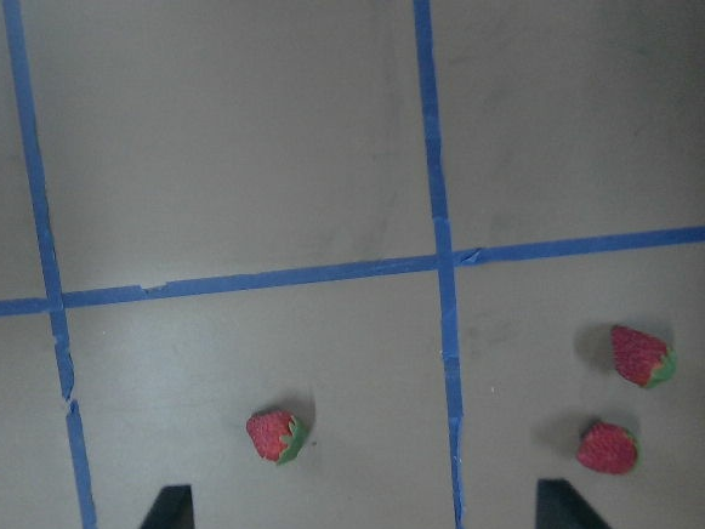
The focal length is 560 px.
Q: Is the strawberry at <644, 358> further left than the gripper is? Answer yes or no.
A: No
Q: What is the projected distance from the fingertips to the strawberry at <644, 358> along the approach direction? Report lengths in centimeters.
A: 17.2 cm
